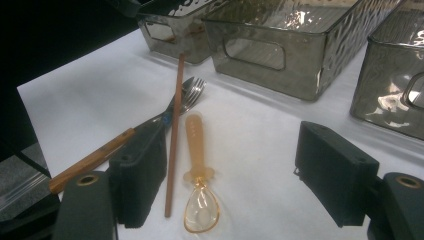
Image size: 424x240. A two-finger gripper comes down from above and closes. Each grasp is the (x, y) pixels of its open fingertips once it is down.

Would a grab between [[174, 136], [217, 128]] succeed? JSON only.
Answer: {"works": true}

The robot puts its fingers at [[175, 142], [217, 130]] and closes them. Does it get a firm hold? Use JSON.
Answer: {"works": true}

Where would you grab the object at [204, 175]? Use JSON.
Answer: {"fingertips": [[178, 152], [216, 143]]}

